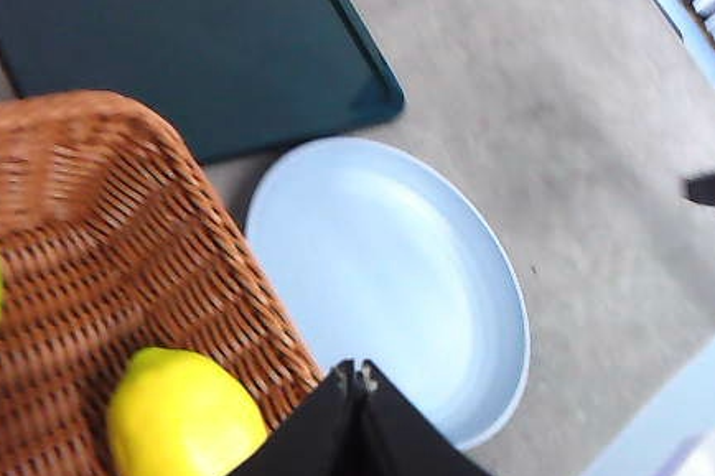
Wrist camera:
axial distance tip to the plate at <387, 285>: 31.3 cm
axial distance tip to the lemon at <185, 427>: 12.6 cm
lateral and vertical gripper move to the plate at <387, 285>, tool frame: 1.9 cm right, then 12.2 cm down
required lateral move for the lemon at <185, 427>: Left
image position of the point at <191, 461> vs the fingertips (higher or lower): Lower
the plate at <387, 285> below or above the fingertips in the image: Above
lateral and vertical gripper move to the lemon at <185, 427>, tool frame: 6.5 cm left, then 9.7 cm down
